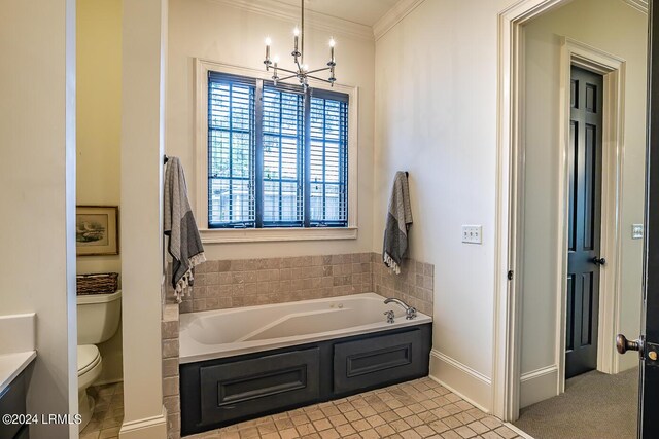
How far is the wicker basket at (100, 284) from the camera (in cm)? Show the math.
Endpoints: (76, 285), (119, 283)
True span ≈ 29.5 cm
Span in the image = √((119 - 76)² + (285 - 283)²) = 43 px
Focal length ≈ 320 px
Depth = focal length · true span / span in the image = 320 · 29.5 / 43 = 219.5 cm
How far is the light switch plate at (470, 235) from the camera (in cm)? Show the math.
Endpoints: (461, 234), (482, 234)
True span ≈ 13.9 cm
Span in the image = 482 - 461 = 21 px
Depth = focal length · true span / span in the image = 320 · 13.9 / 21 = 211.8 cm
